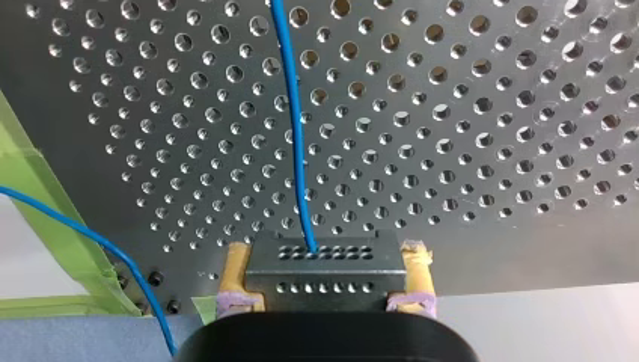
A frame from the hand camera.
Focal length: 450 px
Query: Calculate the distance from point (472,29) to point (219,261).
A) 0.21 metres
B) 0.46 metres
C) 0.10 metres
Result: A) 0.21 metres
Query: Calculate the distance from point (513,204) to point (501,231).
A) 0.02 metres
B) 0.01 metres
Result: A) 0.02 metres
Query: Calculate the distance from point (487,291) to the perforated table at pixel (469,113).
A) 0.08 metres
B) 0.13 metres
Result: B) 0.13 metres
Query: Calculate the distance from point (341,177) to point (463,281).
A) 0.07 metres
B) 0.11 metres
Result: B) 0.11 metres
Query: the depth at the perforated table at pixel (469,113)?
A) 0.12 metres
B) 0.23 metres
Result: B) 0.23 metres
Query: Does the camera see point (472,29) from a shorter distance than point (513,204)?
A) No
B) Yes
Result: B) Yes
